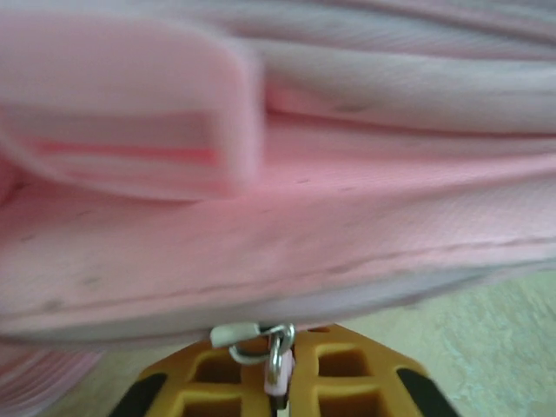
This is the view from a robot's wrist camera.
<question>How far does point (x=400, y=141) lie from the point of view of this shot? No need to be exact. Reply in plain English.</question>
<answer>Looking through the camera, point (x=400, y=141) is about 8 cm away.</answer>
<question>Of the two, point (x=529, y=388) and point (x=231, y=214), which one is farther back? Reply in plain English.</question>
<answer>Looking at point (x=529, y=388) and point (x=231, y=214), the one further back is point (x=529, y=388).</answer>
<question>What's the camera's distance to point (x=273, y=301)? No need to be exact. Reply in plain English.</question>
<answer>The range from the camera to point (x=273, y=301) is 7 cm.</answer>
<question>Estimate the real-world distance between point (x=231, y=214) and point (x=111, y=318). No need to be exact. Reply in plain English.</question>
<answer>The estimated distance from point (x=111, y=318) to point (x=231, y=214) is 3 cm.</answer>
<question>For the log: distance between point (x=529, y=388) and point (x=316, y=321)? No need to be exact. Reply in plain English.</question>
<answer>Point (x=529, y=388) and point (x=316, y=321) are 24 cm apart.</answer>
